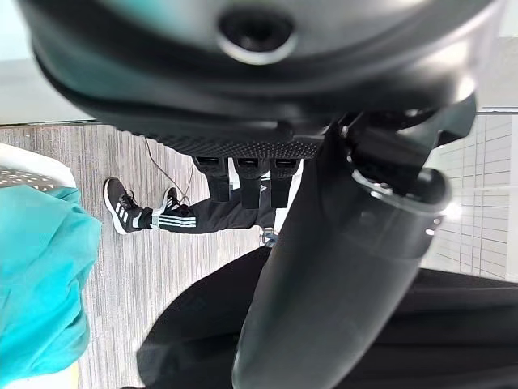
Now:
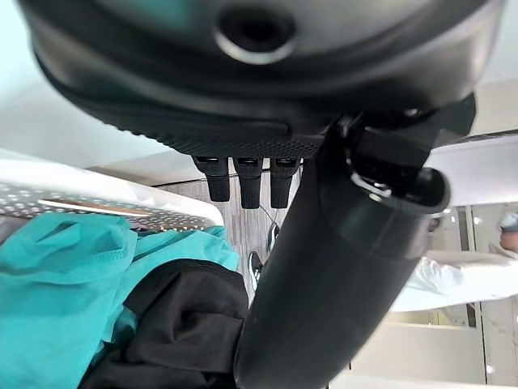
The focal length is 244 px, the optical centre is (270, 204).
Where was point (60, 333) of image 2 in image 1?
out of view
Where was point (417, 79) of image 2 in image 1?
on the gripper
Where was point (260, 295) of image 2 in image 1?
on the gripper
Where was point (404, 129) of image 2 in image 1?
on the gripper
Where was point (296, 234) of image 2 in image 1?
on the gripper
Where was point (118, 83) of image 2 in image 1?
on the gripper
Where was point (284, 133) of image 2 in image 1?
on the gripper
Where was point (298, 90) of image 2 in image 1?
on the gripper
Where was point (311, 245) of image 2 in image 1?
on the gripper
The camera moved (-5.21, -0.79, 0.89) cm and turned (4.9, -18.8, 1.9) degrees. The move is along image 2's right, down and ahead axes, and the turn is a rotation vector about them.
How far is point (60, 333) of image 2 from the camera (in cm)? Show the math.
Same point in image 1: out of view, so can't triangulate
Depth by eye ≈ 16.6 cm
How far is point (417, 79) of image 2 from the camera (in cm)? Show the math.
Same point in image 1: it moves with the camera, so can't triangulate
Depth by eye ≈ 4.7 cm
